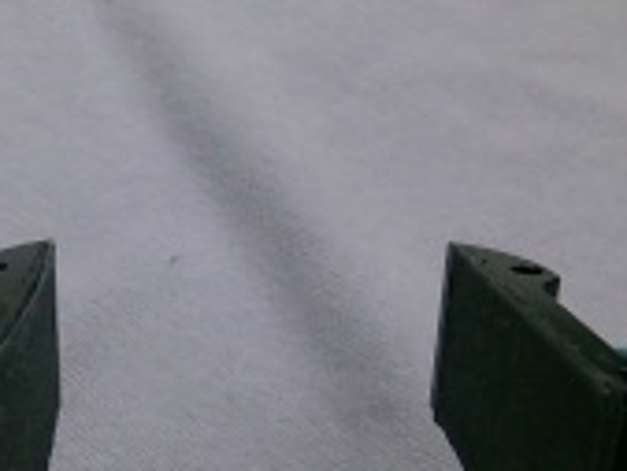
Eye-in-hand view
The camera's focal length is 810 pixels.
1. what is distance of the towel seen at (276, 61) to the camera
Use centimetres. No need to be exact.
Around 24 centimetres.
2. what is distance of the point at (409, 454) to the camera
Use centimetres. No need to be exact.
Around 16 centimetres.
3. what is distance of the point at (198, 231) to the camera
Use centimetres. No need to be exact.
Around 19 centimetres.
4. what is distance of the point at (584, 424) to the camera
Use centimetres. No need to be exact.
Around 8 centimetres.
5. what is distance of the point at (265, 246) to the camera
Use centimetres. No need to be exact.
Around 19 centimetres.
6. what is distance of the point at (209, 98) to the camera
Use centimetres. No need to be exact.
Around 23 centimetres.
